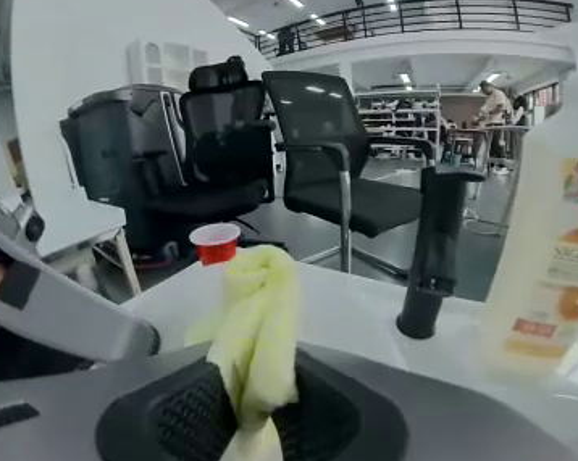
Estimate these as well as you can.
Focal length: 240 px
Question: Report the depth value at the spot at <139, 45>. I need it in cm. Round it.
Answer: The camera is 175 cm from the spot at <139, 45>.

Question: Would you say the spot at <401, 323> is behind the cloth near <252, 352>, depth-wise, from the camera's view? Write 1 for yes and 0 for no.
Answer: 1

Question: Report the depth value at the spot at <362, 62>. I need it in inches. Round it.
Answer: Estimated at 183 in.

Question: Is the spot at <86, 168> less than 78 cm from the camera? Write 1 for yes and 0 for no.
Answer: 0

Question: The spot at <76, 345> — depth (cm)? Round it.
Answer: The camera is 8 cm from the spot at <76, 345>.

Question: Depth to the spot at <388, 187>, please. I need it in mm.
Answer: The spot at <388, 187> sits about 970 mm away.

